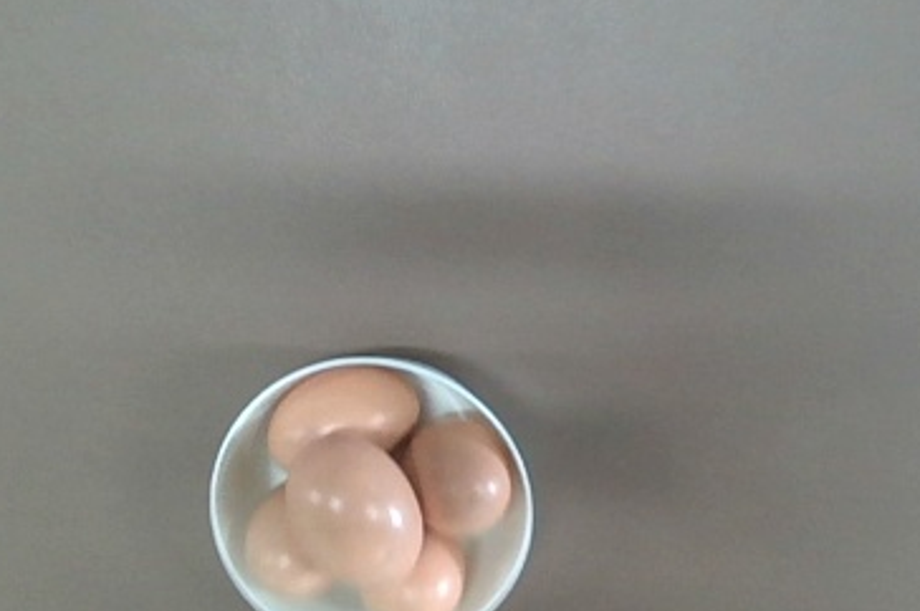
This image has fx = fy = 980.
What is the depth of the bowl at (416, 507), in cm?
36.6
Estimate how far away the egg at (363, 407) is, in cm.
36.1
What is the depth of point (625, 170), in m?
0.372
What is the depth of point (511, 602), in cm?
42.0
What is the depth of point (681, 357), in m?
0.391
